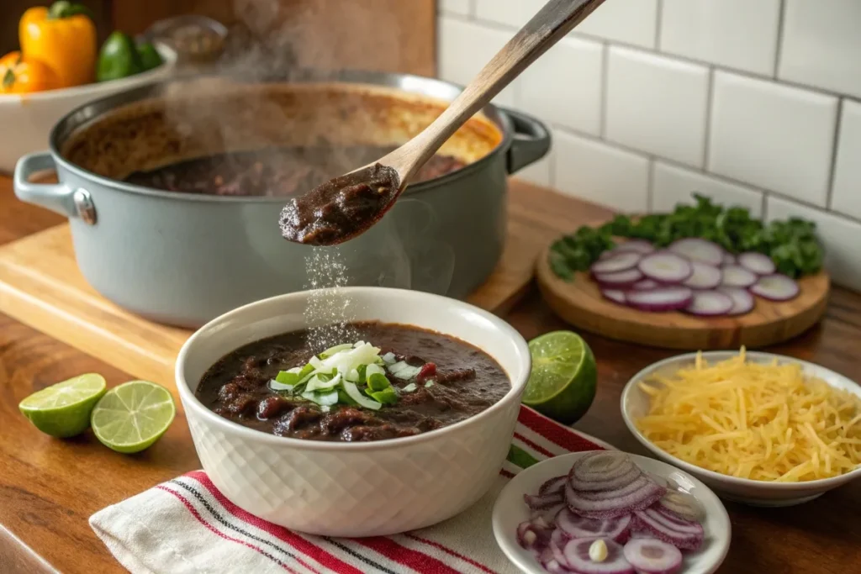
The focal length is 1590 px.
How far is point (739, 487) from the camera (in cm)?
81.1
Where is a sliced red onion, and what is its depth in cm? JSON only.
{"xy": [614, 502], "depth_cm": 77.0}
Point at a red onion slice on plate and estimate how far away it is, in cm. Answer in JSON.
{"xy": [593, 526], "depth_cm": 76.4}
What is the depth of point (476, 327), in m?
0.869
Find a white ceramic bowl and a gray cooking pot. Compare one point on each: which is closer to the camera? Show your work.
White ceramic bowl: at (364, 466), depth: about 75.6 cm
Gray cooking pot: at (243, 230), depth: about 92.5 cm
Compare the depths: 75.6 < 92.5
Closer: white ceramic bowl
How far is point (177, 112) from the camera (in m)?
1.166
